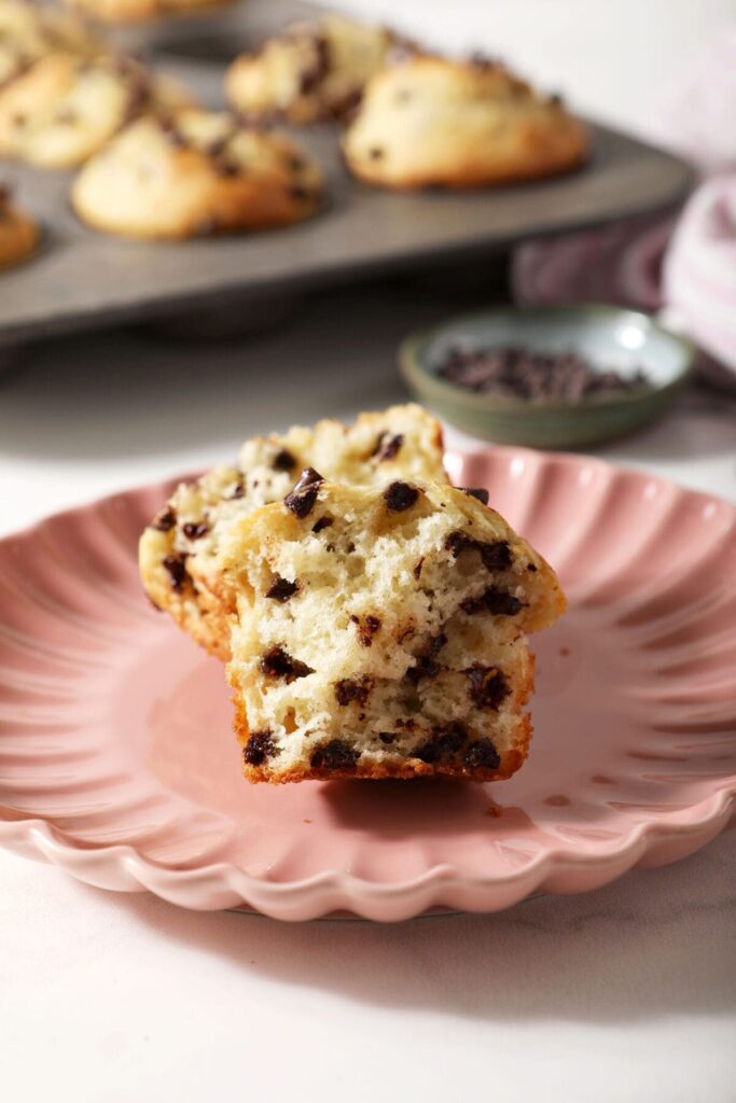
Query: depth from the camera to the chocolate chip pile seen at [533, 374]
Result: 0.626 m.
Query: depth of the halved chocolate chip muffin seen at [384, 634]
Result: 0.438 m.
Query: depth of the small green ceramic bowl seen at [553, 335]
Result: 0.657 m.
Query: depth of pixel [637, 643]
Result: 0.487 m.
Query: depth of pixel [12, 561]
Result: 0.505 m.
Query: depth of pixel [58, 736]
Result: 0.463 m.
